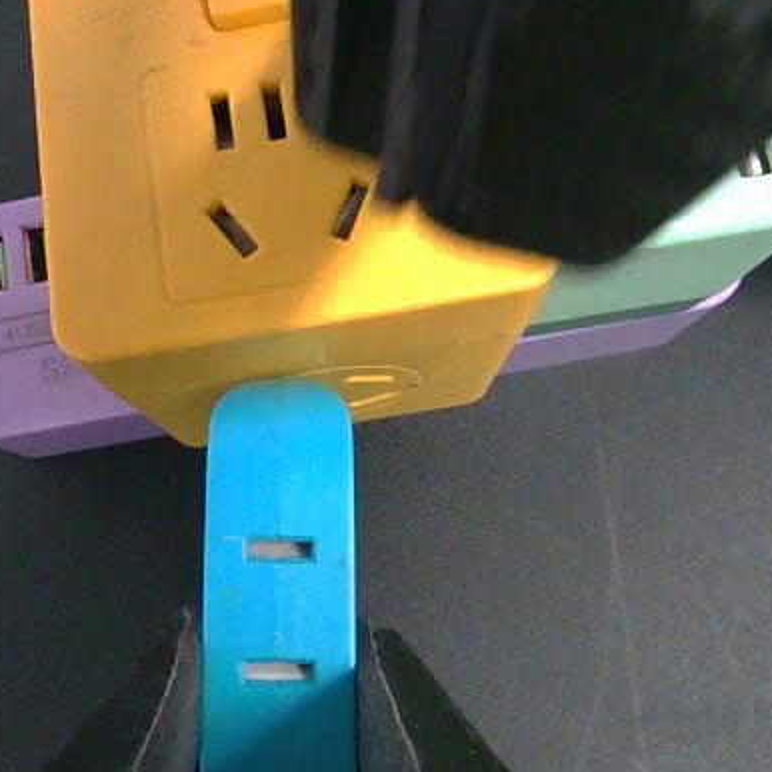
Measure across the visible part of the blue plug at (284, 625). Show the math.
Actual size ~ 1.6 cm
Edges: (203, 625), (357, 625)
Apparent size = 357 - 203 = 154 px
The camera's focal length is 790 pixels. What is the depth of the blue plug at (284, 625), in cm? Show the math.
Depth = focal length * actual size / apparent size = 790 * 1.6 / 154 = 8.2 cm
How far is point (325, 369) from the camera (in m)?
0.102
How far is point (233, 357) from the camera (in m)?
0.092
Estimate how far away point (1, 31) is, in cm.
20.7
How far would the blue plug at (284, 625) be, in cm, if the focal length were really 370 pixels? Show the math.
Depth = focal length * actual size / apparent size = 370 * 1.6 / 154 = 3.8 cm
